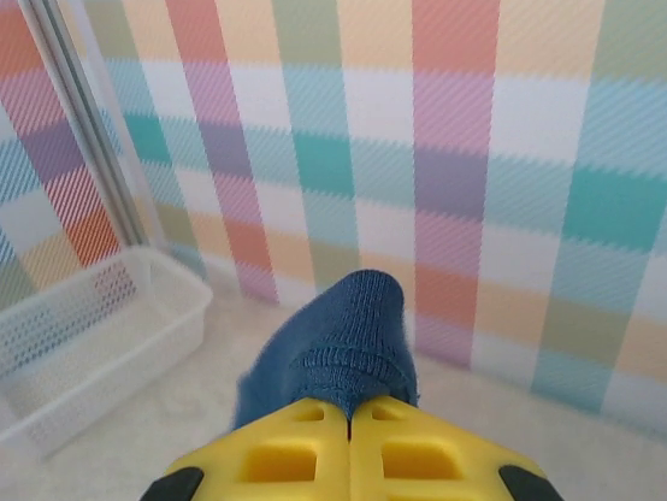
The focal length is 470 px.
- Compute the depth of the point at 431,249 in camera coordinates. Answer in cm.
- 62.3 centimetres
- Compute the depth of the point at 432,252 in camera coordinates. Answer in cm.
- 62.4 centimetres
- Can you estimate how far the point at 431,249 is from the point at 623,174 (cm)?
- 24.0 centimetres
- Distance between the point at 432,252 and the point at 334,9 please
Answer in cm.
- 31.9 centimetres
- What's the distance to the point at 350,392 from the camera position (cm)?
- 8.2 centimetres
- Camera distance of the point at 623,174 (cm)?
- 45.5 centimetres
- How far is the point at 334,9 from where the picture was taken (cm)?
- 50.9 centimetres
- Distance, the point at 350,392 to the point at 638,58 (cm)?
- 45.2 centimetres
